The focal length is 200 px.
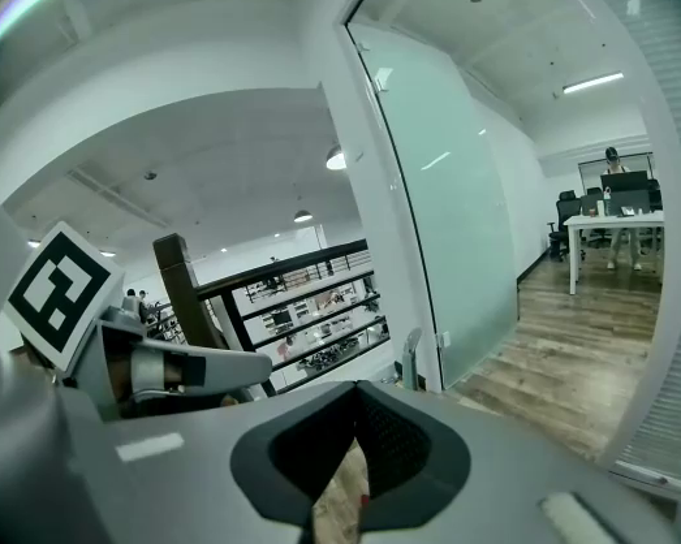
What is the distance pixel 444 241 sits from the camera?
36.99 inches

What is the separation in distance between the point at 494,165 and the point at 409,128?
30.78 inches

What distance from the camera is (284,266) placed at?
112.7 cm

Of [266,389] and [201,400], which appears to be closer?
[201,400]

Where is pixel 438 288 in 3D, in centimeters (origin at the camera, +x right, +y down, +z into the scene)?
(49.7, 7.9, 93.0)

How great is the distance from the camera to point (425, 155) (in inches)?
35.47

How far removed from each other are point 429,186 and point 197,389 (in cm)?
109.5

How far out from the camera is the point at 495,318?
3.636ft

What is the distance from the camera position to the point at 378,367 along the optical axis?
127.4cm

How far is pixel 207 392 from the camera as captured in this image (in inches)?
4.09

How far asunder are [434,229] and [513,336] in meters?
1.157

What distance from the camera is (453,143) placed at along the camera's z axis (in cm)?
96.9

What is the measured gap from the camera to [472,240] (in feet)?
3.304

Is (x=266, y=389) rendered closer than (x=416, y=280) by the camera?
No

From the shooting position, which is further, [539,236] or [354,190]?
[539,236]

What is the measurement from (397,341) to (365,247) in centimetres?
67.2

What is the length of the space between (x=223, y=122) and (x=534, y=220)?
4935mm

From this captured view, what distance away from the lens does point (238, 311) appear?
3.425 ft

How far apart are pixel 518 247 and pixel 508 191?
78.1 cm

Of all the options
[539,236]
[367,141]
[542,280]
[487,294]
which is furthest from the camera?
[539,236]

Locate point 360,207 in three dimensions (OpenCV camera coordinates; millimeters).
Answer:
(115, -394, 1175)

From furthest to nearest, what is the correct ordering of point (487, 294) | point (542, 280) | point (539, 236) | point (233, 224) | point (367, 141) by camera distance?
point (233, 224) → point (539, 236) → point (542, 280) → point (487, 294) → point (367, 141)

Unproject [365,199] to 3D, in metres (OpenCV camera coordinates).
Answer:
(0.138, -0.419, 1.106)
